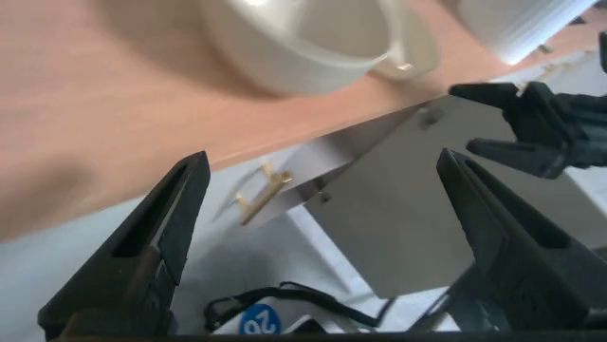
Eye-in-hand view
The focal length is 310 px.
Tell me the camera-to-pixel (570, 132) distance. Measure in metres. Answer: About 0.264 m.
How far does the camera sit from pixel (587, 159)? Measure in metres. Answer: Looks like 0.260 m.
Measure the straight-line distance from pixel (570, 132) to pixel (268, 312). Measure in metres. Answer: approx 0.605 m
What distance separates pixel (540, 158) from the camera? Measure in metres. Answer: Pixel (540, 158) sits about 0.266 m away.
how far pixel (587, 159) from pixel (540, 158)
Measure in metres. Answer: Somewhere around 0.037 m.
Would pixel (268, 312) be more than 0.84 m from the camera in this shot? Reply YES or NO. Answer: NO
